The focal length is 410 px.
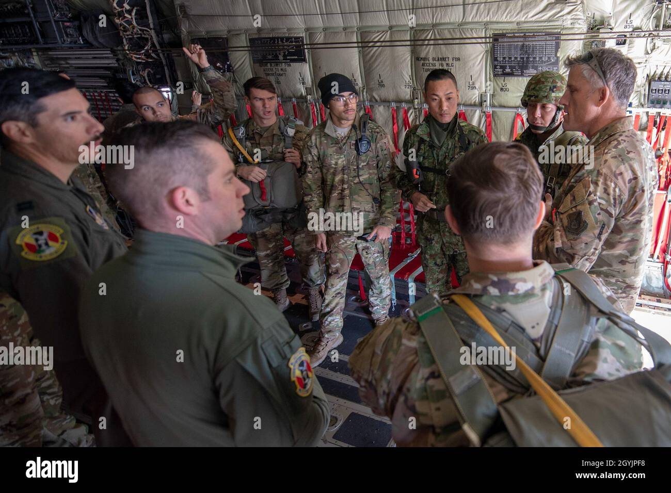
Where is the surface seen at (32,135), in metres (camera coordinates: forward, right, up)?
(1.89, -1.41, 0.52)

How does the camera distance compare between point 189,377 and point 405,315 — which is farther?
point 405,315

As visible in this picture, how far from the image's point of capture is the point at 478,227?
4.13 ft

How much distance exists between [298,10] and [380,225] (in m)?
3.57

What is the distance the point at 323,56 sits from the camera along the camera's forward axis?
18.0 feet

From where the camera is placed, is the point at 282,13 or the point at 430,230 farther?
the point at 282,13

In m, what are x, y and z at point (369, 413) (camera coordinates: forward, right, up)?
(3.13, 0.26, -1.29)

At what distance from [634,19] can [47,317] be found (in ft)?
16.0

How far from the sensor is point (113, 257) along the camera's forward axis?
210cm

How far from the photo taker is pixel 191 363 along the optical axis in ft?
3.92

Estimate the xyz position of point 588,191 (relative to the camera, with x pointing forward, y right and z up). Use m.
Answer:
(2.12, 1.32, 0.29)

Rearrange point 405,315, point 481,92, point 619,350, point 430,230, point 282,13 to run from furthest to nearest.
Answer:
point 282,13
point 481,92
point 430,230
point 405,315
point 619,350

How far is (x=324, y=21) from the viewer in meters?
5.33

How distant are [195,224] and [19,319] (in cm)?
200

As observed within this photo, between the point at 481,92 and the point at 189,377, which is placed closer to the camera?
the point at 189,377

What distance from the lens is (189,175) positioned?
132cm

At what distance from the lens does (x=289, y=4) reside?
5480 mm

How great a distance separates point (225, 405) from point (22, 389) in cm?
216

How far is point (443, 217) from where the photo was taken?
11.3 feet

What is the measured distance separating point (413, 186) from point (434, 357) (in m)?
2.57

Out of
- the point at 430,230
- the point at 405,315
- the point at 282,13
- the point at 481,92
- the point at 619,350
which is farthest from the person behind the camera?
the point at 282,13

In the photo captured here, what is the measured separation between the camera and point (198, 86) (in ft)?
22.6
